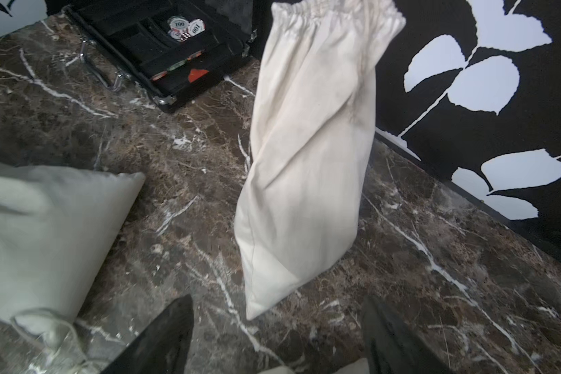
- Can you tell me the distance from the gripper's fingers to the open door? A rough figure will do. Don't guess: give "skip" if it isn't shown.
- skip
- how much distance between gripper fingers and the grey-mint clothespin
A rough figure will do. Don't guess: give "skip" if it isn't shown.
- skip
- left or right for the tall bag at (304, 142)
Don't guess: give "skip" if it isn't shown.
- Going by the photo, right.
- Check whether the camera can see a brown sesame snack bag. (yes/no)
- No
